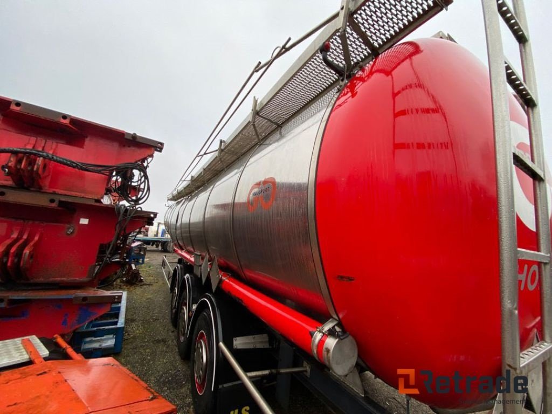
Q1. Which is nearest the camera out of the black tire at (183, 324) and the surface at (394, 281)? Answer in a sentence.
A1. The surface at (394, 281) is in front.

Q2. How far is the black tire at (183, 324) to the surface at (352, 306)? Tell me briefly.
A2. Best guess: 311.8 cm.

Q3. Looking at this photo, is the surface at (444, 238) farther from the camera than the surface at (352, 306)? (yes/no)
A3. no

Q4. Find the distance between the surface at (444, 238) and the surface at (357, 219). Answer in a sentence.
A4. I'd say 29.4 cm.

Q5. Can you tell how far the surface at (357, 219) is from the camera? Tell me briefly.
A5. Approximately 107.7 cm.

